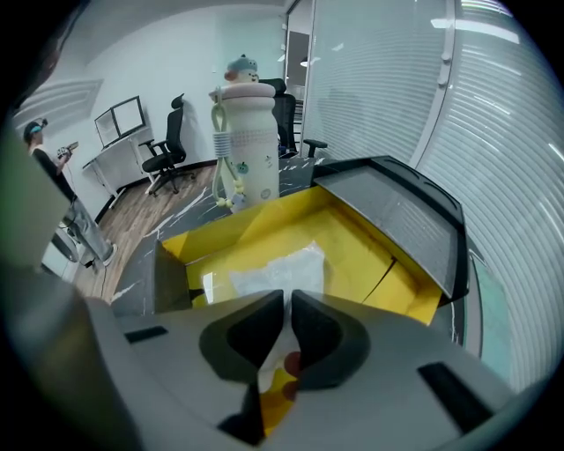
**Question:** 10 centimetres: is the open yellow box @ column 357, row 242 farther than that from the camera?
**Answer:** Yes.

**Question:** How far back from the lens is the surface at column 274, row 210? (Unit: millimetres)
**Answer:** 159 millimetres.

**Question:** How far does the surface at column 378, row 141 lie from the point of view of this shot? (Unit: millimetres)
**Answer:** 477 millimetres.

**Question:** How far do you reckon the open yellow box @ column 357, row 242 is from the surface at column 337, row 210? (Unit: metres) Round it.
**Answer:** 0.07 metres.

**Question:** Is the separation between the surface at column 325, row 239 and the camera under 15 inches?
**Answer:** Yes.

